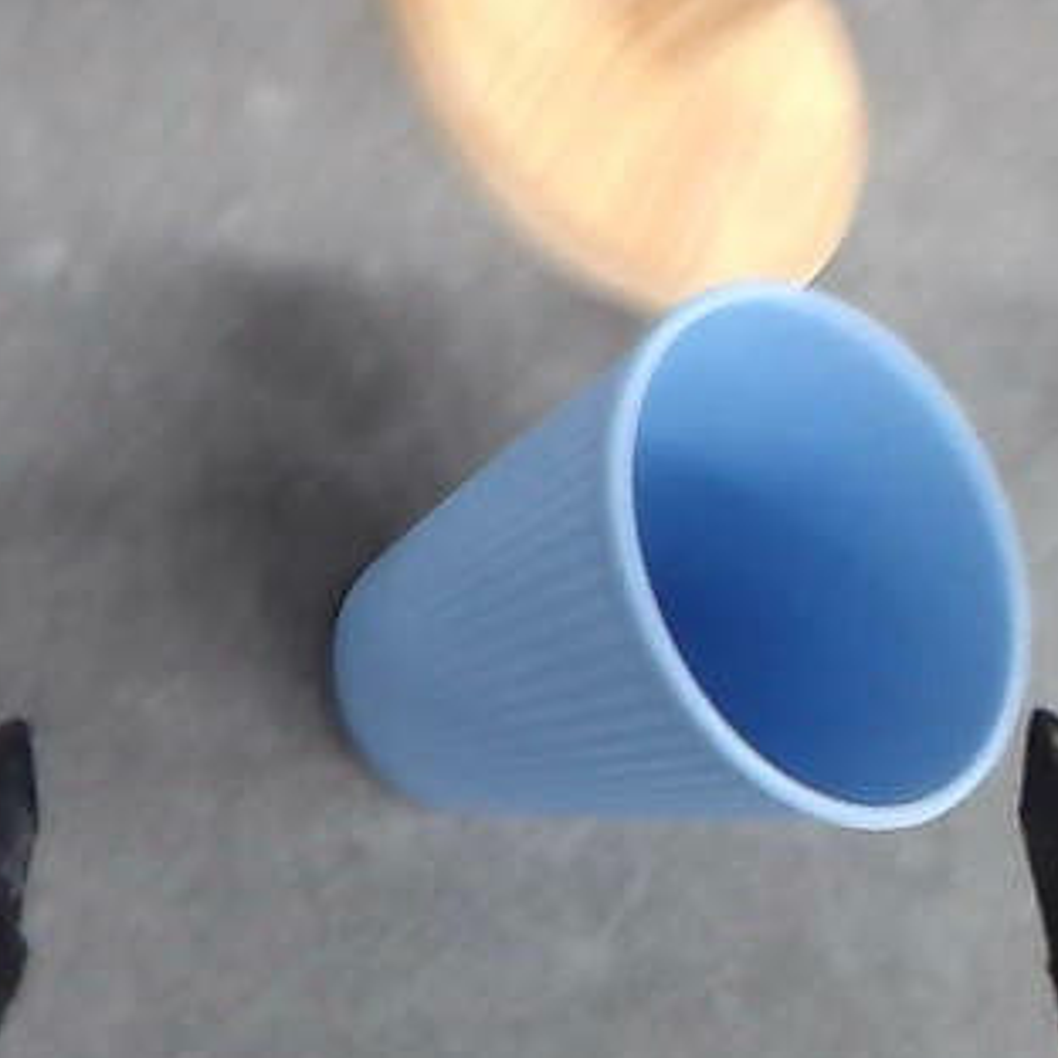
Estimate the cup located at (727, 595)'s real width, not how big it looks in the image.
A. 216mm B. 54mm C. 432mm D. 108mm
D
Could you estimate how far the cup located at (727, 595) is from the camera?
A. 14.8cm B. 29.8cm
B
